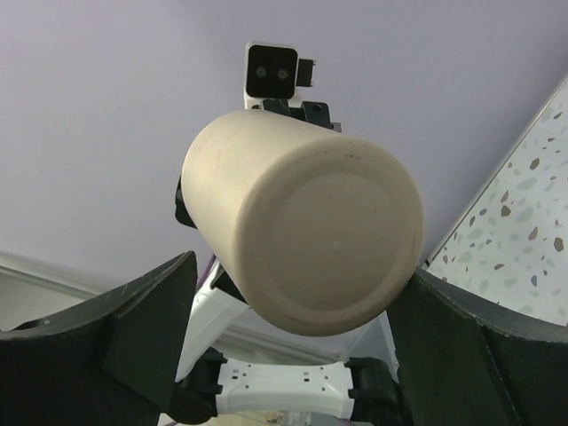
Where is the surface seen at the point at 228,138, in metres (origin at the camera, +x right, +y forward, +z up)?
(-0.026, 0.146, 0.034)

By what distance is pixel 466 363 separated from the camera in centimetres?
7.5

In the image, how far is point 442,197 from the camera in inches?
26.87

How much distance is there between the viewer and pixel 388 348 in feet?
2.368

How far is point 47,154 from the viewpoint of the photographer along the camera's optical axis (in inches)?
25.29

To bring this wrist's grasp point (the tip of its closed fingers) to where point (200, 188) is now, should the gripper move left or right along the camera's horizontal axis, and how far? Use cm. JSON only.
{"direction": "left", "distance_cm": 3.5}

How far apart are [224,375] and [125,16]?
1.852 feet

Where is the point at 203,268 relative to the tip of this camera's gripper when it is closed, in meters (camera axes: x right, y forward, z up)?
(-0.190, 0.615, -0.092)

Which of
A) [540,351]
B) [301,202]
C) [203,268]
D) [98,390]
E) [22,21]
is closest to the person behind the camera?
[540,351]

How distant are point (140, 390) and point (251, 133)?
0.091m

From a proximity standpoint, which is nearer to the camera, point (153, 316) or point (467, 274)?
point (153, 316)

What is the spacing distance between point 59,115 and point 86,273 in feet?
1.165

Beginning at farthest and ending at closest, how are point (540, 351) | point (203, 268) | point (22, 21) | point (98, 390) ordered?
point (203, 268), point (22, 21), point (98, 390), point (540, 351)

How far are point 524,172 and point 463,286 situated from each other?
0.672 ft

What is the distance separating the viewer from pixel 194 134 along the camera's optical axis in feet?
2.044

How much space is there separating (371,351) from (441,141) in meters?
0.471

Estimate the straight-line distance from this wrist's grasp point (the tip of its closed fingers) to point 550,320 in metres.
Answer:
0.435

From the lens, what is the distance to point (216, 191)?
119 mm

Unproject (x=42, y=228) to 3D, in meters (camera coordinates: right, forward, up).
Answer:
(-0.521, 0.722, -0.021)

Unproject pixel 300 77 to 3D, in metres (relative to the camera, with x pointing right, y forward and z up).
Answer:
(0.008, 0.295, 0.119)

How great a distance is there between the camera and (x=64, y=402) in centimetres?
6.6

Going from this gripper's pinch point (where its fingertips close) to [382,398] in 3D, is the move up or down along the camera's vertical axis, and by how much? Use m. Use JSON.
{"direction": "down", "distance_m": 0.235}

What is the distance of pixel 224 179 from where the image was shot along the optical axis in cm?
11.5

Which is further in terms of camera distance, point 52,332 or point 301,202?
point 301,202

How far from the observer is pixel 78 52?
55.8cm

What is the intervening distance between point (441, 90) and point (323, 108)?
40.9 centimetres

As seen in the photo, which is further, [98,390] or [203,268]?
[203,268]
